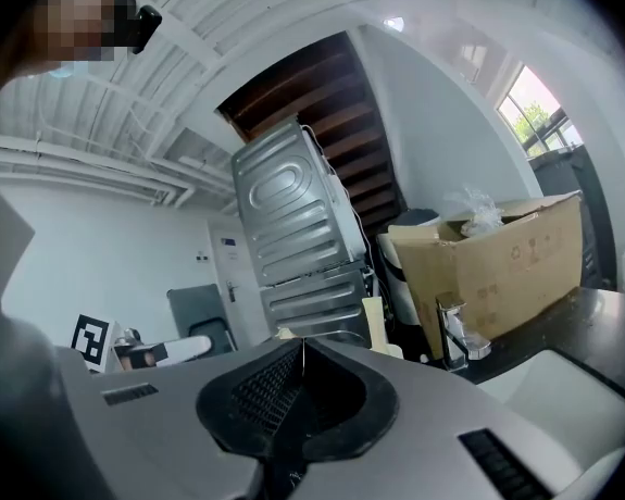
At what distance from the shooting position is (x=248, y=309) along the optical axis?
2296 mm

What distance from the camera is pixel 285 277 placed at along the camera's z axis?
28.56 inches

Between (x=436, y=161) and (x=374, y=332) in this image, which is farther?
(x=436, y=161)

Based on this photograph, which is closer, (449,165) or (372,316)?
(372,316)

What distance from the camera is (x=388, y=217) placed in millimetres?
2181

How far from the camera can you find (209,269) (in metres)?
1.96

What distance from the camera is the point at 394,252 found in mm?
1174

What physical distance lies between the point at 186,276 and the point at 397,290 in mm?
2180

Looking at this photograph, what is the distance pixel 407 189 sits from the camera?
1.74m

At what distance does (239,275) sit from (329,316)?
2119mm

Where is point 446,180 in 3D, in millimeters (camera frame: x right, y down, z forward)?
(948, -496, 937)

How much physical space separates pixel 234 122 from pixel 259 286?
150.2cm

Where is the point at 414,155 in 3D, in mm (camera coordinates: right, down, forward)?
(903, -836, 1213)

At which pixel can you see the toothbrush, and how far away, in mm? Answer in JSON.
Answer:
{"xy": [373, 316], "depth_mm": 346}

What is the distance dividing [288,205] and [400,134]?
1.37 m

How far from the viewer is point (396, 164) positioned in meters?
1.60

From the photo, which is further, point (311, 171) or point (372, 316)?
point (311, 171)

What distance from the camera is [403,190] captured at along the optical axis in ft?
6.07
